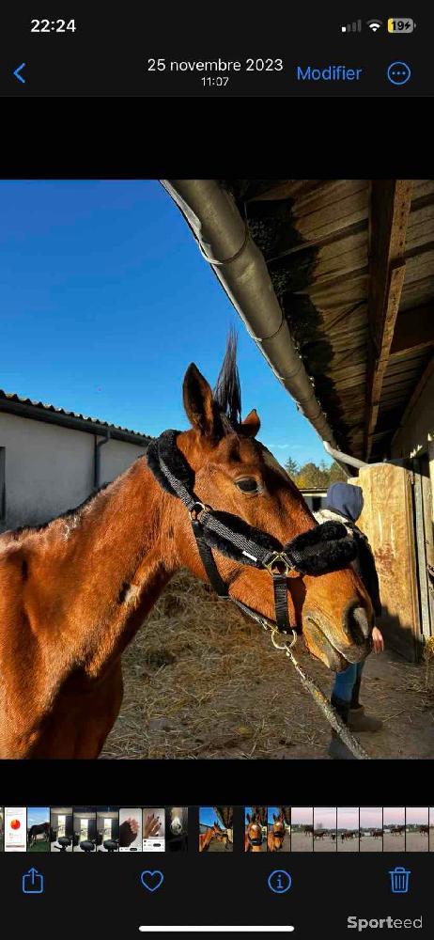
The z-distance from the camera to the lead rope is 1.17 meters.
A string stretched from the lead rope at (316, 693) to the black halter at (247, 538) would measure 0.40 meters.
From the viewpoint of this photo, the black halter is 1.20 meters away.
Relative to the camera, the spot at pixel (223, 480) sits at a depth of 1.27 meters.
